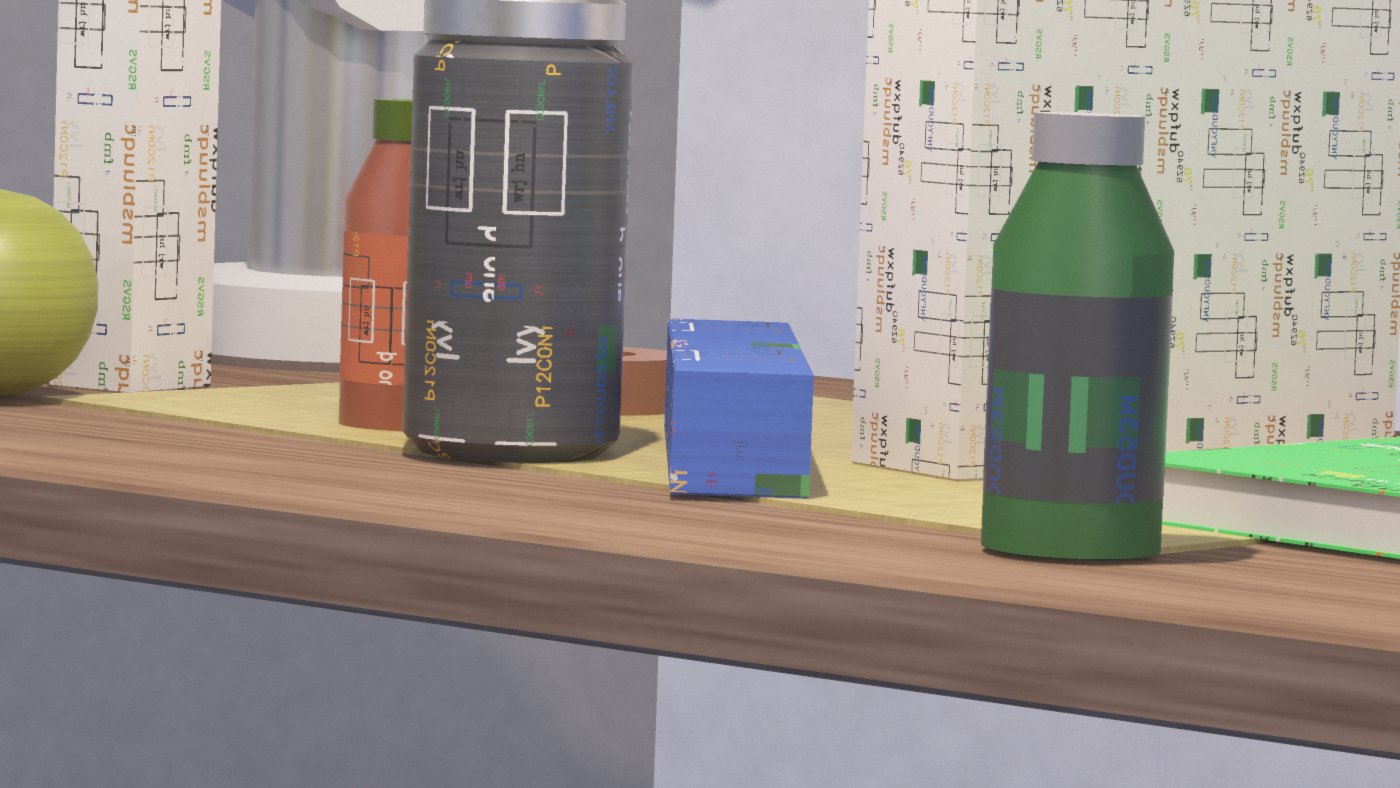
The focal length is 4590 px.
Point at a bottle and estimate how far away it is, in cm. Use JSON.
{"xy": [1079, 350], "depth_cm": 121.9}
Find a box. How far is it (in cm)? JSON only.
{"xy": [737, 409], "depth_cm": 134.2}
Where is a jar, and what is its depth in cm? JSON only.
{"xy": [517, 230], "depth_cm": 140.5}
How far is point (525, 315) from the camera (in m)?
1.408
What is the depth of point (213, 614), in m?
4.247
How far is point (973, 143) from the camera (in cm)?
140.0
